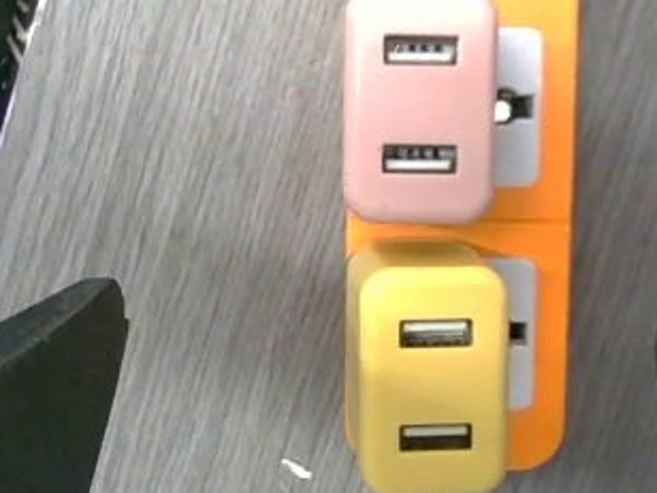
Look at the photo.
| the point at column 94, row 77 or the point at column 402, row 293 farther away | The point at column 94, row 77 |
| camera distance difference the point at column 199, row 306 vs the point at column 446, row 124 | 86 mm |
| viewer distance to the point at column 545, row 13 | 189 mm |
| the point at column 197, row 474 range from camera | 243 mm |
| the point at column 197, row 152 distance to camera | 231 mm |
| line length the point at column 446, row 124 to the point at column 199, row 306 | 106 mm |
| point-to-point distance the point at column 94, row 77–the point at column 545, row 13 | 111 mm |
